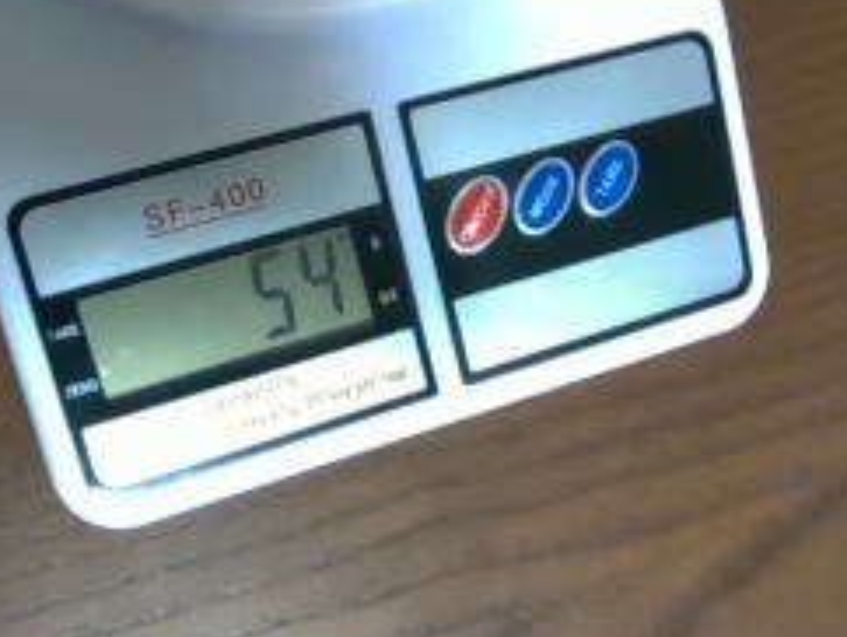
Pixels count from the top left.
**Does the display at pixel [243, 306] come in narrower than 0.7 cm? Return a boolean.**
false

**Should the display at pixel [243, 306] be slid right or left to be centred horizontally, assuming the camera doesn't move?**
right

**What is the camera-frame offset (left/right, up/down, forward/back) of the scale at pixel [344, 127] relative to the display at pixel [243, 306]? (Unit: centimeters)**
right by 1.9 cm, up by 3.3 cm and forward by 0.1 cm

